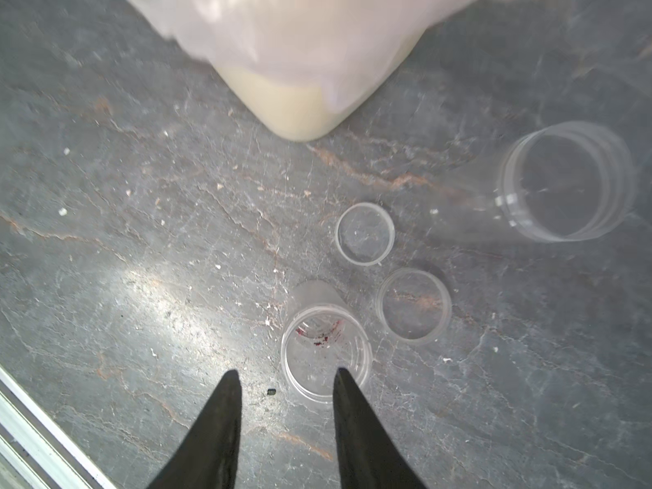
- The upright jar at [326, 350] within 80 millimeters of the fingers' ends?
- no
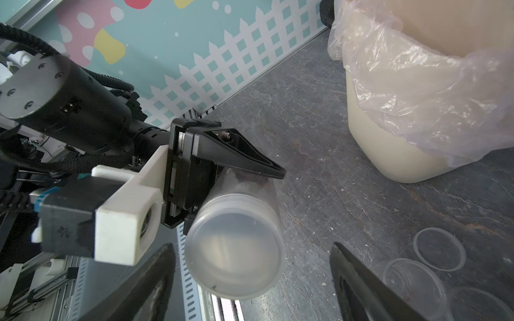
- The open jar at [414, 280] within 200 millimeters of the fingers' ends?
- no
